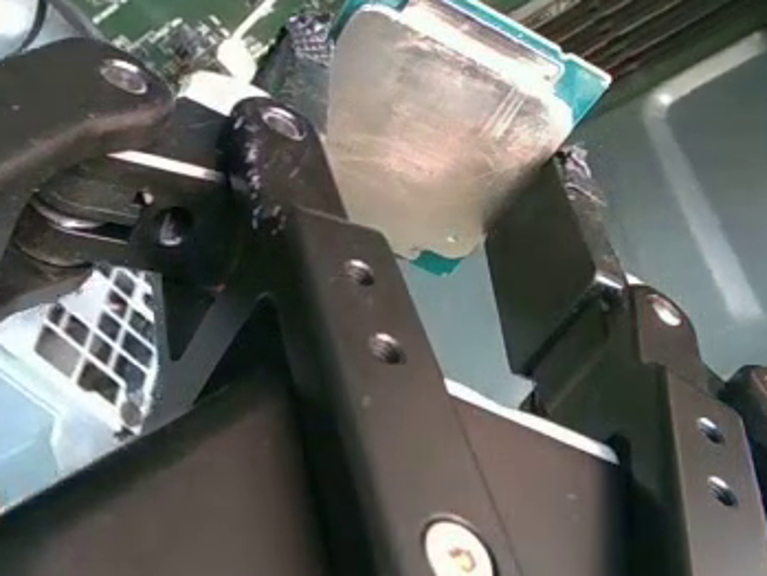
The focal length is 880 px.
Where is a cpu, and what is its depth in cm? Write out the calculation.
Location: (440, 113)
Endpoints: (330, 64), (526, 177)
Apparent span = √((526 − 330)² + (177 − 64)²) = 226 px
True span ≈ 3.9 cm
Depth = focal length × true span / apparent span = 880 × 3.9 / 226 = 15.2 cm
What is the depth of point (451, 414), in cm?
7.5
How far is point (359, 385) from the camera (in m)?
0.073
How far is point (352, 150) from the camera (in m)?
0.149
